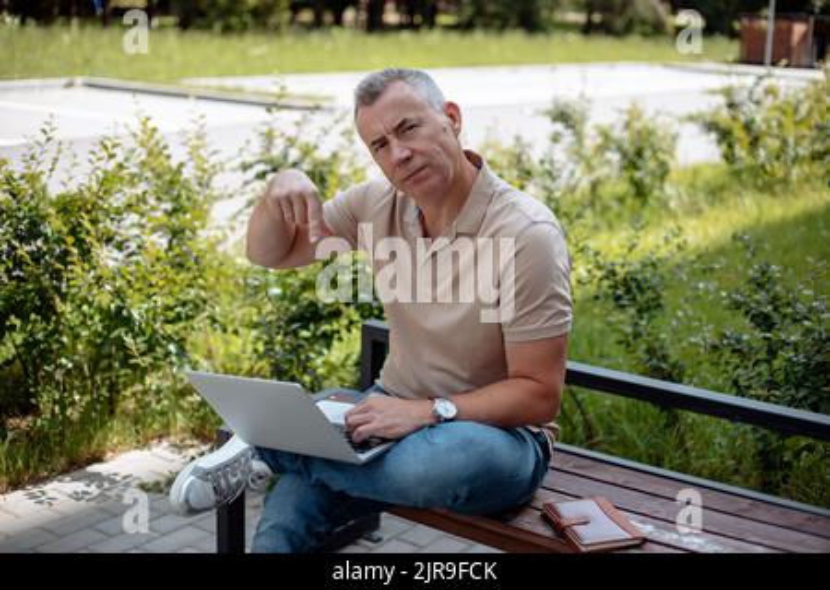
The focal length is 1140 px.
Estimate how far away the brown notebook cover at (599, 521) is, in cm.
260.4
